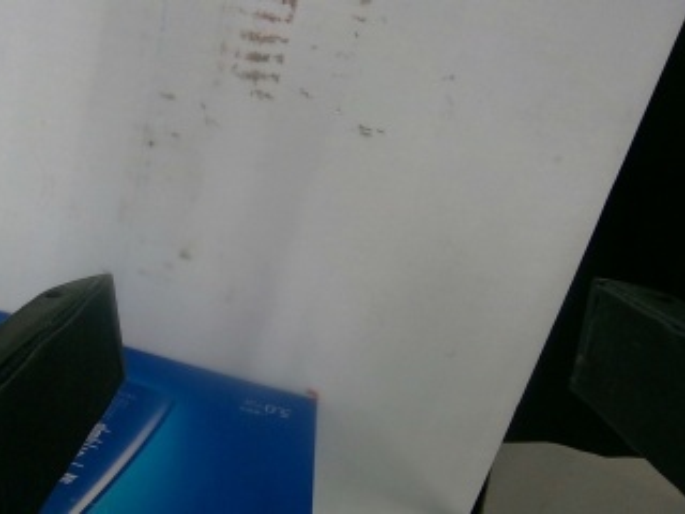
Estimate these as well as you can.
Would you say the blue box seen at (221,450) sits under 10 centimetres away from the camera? No.
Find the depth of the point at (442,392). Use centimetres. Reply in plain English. Roughly 34.5 centimetres from the viewpoint.
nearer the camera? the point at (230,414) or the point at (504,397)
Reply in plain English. Closer: the point at (230,414)
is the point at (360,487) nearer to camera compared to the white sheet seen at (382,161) No.
